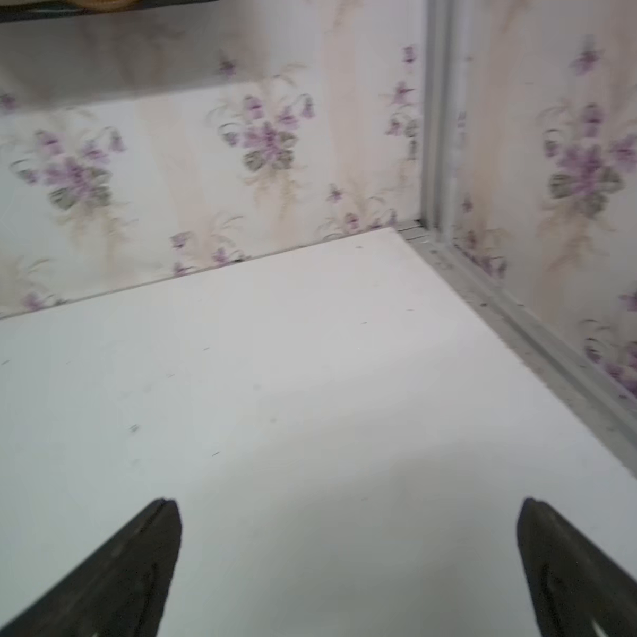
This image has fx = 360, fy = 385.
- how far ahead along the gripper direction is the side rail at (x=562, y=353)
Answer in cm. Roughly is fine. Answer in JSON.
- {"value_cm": 24}
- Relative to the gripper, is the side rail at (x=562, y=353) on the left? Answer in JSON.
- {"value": false}
